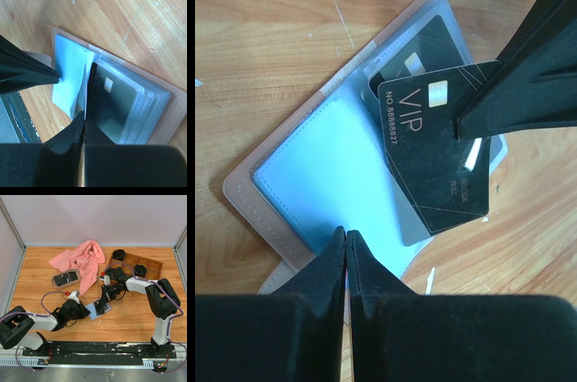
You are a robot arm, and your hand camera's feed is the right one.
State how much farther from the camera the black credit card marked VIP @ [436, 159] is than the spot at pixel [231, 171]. 45 mm
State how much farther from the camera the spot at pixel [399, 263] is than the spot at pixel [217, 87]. 60 mm
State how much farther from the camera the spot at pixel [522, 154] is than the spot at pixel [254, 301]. 239 mm
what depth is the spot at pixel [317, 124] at 141 mm
